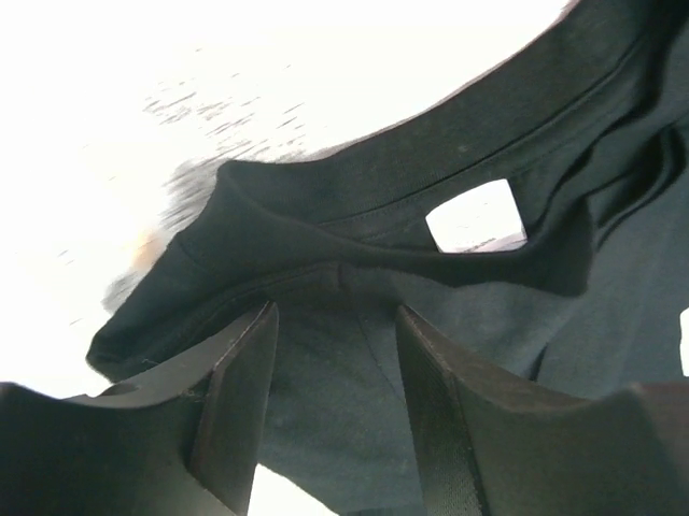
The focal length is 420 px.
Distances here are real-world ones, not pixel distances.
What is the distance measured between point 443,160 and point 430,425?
8.5cm

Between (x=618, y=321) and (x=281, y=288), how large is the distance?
0.467 ft

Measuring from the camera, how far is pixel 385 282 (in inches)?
5.81

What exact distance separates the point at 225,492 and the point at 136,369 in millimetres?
68

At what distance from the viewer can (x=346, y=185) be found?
0.447ft

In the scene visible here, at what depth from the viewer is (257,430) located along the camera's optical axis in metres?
0.121

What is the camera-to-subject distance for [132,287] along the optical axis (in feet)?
0.457

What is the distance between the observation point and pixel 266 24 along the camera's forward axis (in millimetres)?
115

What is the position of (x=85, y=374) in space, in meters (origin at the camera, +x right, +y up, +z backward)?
(-0.089, -0.040, -0.149)

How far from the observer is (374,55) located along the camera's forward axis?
0.407ft

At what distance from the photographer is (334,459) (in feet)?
0.572

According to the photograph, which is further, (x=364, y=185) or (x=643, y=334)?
(x=643, y=334)

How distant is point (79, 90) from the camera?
112mm

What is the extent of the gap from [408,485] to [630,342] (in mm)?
119

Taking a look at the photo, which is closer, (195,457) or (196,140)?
(195,457)

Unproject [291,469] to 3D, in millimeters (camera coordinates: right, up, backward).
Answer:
(-19, -88, -178)

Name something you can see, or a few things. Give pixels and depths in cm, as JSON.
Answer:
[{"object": "label", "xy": [476, 215], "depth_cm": 14.9}]
